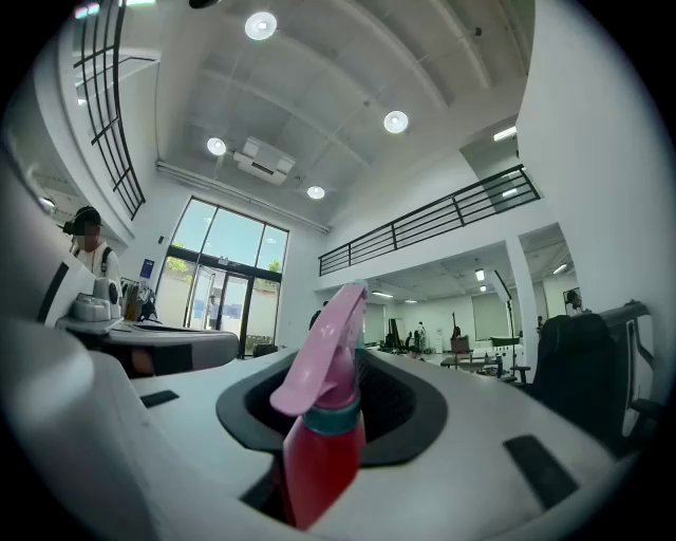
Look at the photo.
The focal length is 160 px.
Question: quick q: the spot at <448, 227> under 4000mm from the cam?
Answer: yes

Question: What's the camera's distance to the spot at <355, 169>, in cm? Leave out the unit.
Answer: 433

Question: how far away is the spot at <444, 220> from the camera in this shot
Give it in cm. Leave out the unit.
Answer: 252

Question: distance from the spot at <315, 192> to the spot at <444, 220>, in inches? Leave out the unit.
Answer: 126

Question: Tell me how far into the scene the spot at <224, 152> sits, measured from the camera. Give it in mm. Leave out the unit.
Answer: 2784

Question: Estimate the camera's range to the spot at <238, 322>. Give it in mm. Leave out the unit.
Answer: 3642

